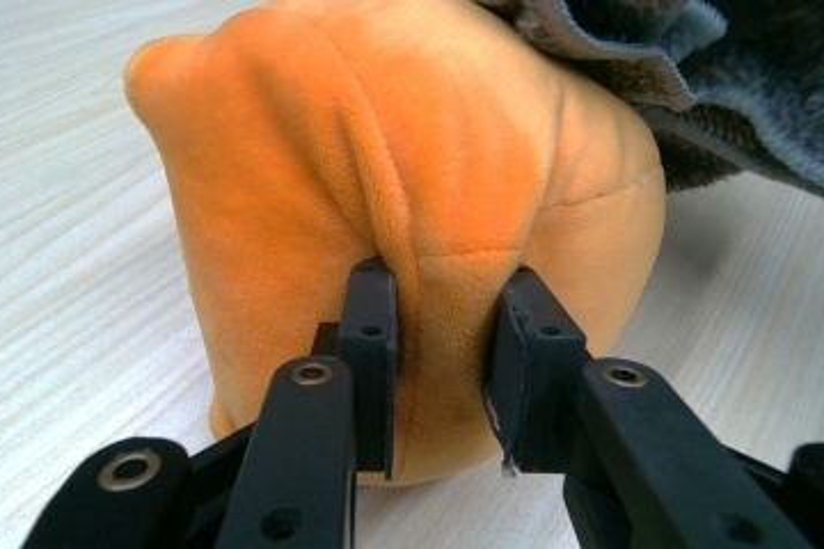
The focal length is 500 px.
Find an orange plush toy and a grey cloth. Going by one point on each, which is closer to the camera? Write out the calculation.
Orange plush toy: at (367, 126), depth ~ 8.8 cm
Grey cloth: at (747, 74), depth ~ 12.6 cm
Comparison: 8.8 < 12.6
Closer to the camera: orange plush toy
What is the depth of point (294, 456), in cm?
5.7
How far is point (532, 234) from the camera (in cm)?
9.9
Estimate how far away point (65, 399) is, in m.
0.152
